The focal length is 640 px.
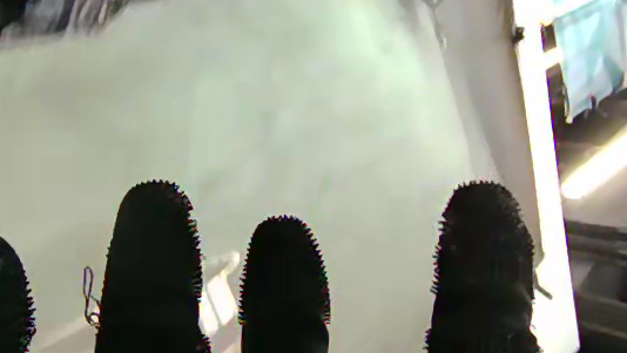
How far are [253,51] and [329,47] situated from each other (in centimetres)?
15.1

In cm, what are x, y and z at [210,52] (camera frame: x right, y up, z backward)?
(-12.8, 15.4, -78.7)

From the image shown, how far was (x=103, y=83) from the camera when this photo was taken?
0.689 m

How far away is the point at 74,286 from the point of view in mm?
659

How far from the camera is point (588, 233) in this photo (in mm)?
3551

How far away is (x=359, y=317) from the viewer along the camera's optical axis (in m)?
0.968

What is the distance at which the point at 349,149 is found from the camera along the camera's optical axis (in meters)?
0.975

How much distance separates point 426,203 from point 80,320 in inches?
25.75

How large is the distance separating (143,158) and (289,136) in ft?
0.746

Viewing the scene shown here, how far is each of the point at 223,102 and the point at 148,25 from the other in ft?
0.434

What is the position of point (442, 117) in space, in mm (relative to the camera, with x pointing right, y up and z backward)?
(233, 108, -1187)

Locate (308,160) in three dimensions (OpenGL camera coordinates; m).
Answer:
(-0.009, 0.023, -0.905)

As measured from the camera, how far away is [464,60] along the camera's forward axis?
1.257m

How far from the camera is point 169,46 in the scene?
0.747m

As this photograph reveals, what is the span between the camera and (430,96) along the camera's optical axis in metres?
1.153

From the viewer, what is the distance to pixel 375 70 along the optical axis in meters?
1.030

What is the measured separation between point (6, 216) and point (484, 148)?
3.104 feet
